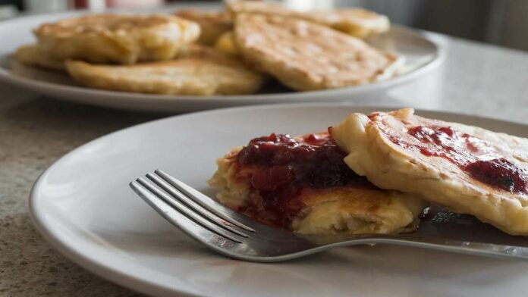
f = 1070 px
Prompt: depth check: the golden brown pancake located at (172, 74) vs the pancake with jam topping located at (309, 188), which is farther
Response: golden brown pancake

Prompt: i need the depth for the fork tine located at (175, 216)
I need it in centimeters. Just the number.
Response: 35.6

